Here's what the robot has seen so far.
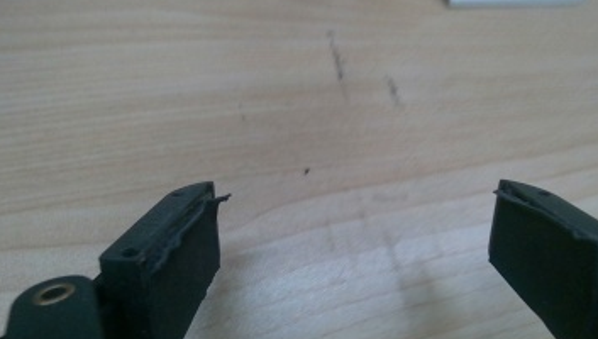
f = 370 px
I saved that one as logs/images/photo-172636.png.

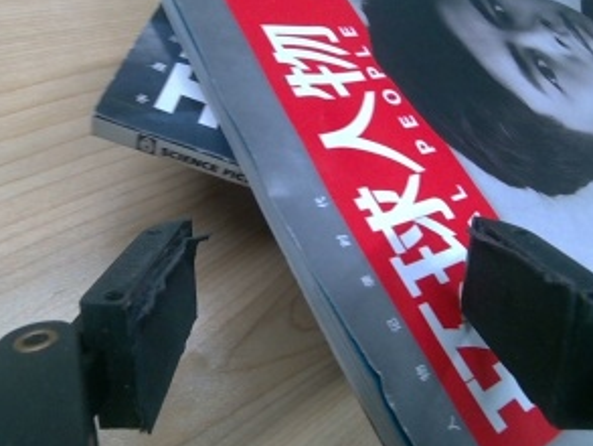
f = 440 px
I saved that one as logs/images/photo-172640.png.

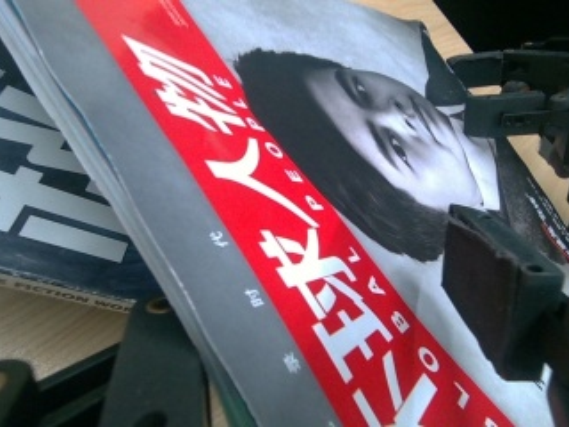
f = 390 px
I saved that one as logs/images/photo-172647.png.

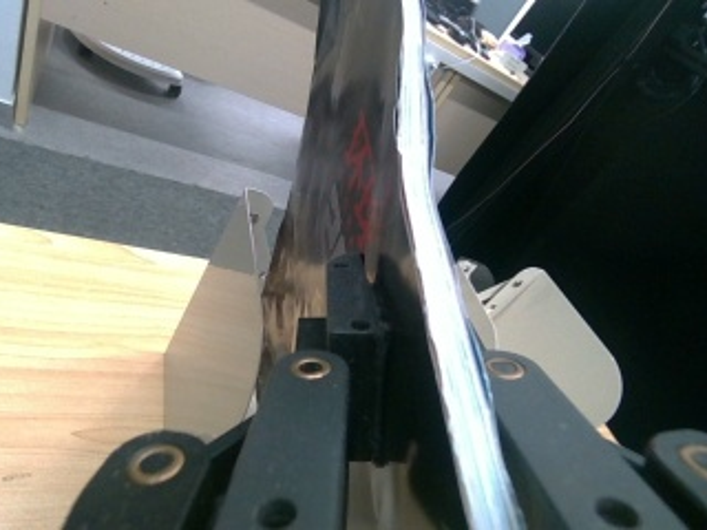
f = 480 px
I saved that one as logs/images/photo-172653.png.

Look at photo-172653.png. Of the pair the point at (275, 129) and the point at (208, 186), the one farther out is the point at (275, 129).
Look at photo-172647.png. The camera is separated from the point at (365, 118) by 0.174 metres.
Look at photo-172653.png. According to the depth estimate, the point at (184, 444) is 0.059 metres from the camera.
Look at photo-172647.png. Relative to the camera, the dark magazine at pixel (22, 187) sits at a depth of 0.096 metres.
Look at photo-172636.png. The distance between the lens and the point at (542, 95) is 0.160 metres.
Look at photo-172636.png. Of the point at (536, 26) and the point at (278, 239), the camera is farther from the point at (536, 26).
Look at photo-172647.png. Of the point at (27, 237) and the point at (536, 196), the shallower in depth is the point at (27, 237).
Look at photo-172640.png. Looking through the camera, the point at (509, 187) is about 0.124 metres away.
